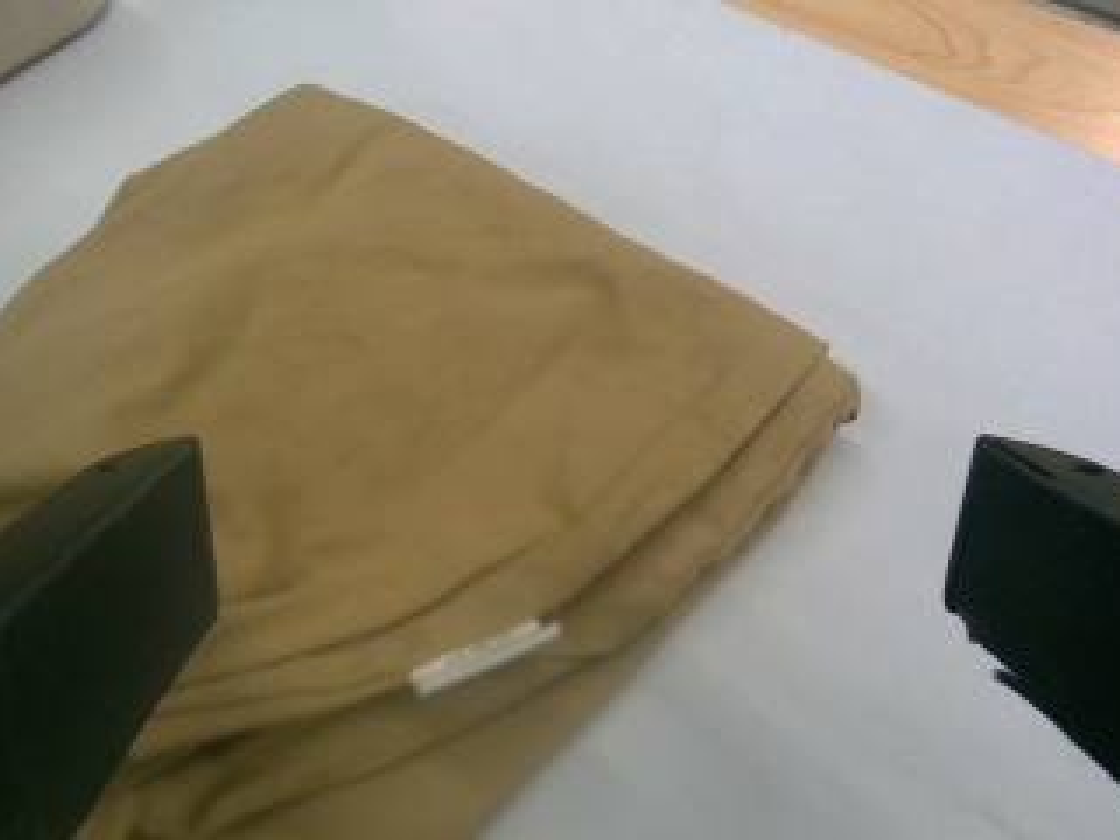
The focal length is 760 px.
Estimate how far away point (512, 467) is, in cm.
16.5
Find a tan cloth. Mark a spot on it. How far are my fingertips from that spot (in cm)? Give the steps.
Where the fingertips would meet: pixel (569, 477), depth ≈ 11.2 cm
Tan cloth: pixel (509, 418), depth ≈ 17.3 cm
Forward = object depth − fingertip depth = 17.3 − 11.2 = 6.1 cm
Right of the fingertips ≈ -0.9 cm
Down from the fingertips ≈ -0.9 cm
Distance = √(forward² + right² + down²) = √(6.1² + (-0.9)² + (-0.9)²) = 6.2 cm
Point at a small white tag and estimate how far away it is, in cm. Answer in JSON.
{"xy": [491, 652], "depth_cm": 13.4}
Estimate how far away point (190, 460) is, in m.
0.085
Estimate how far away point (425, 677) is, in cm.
13.3
